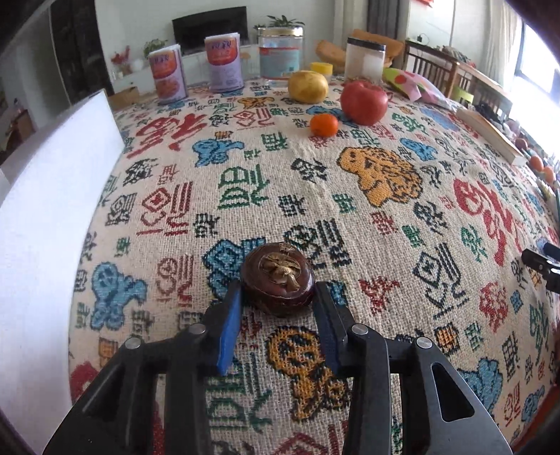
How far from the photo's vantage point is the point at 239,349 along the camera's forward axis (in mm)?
109

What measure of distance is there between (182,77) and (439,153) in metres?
0.46

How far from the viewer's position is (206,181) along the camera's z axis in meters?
0.19

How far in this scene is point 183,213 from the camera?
17.0cm

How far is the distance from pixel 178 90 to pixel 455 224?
0.48 metres

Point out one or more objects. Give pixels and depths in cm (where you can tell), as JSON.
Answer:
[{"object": "yellow pear", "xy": [308, 87], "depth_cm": 27.7}, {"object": "dark brown mangosteen", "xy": [278, 282], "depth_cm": 10.2}, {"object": "red apple", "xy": [363, 102], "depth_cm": 23.6}, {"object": "clear canister", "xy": [363, 62]}, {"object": "glass jar", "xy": [281, 55]}, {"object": "patterned tablecloth", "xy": [369, 216], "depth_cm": 16.7}]

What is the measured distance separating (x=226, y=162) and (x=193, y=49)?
111.23 inches

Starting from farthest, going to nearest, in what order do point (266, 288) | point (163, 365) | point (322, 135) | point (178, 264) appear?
point (322, 135) → point (178, 264) → point (266, 288) → point (163, 365)

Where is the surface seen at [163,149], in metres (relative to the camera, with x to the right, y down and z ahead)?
(-0.144, -0.097, 0.234)

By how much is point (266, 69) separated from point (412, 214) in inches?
14.46

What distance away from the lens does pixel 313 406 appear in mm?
88

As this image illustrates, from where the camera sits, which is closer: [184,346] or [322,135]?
[184,346]

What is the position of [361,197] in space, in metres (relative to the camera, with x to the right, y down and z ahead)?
(0.070, -0.026, 0.179)

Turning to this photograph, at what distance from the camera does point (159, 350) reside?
6.3 centimetres

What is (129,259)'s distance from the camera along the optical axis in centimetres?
14.2

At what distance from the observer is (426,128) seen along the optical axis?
0.28 metres

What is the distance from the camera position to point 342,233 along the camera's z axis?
6.16 inches

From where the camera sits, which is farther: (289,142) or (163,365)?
(289,142)
